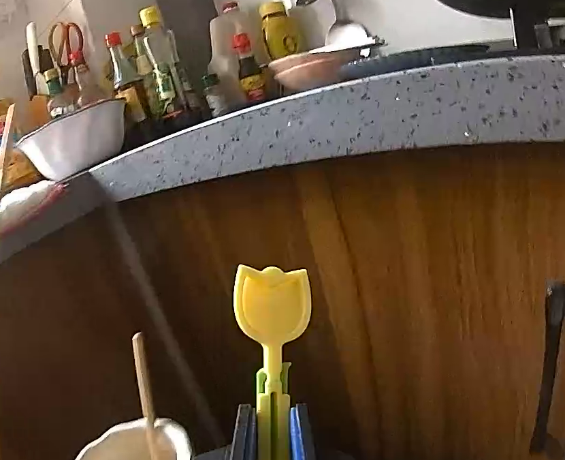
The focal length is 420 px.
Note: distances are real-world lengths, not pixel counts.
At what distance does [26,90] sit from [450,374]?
93.6 centimetres

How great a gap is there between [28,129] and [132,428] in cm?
79.2

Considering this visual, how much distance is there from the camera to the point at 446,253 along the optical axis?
26.6cm

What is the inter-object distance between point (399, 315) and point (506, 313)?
84 millimetres

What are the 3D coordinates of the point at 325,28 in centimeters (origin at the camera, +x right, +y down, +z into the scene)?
(9.1, -42.8, 80.9)

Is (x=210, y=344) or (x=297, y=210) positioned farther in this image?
(x=210, y=344)

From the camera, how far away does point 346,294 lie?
0.330 m

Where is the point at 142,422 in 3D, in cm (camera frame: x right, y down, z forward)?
(-8.0, 10.7, 21.0)

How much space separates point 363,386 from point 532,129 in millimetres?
271

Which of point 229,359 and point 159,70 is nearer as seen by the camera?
point 229,359

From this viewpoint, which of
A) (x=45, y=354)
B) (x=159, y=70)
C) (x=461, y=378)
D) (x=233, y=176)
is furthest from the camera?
(x=159, y=70)

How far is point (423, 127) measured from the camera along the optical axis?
0.216 meters

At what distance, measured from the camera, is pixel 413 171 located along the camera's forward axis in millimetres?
258

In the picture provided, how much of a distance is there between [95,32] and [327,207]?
0.749 m

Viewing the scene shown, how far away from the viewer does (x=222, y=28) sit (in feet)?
2.683

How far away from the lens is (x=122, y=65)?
695mm

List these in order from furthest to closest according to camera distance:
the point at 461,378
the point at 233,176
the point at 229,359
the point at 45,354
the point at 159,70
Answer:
1. the point at 159,70
2. the point at 229,359
3. the point at 45,354
4. the point at 233,176
5. the point at 461,378

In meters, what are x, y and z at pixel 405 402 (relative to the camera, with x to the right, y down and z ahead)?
(0.111, 0.148, 0.337)

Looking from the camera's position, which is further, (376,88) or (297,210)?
(297,210)

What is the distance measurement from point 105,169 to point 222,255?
0.151 metres

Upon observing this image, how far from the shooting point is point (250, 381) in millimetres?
460

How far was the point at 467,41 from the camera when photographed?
67.6 cm

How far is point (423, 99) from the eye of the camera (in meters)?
0.209
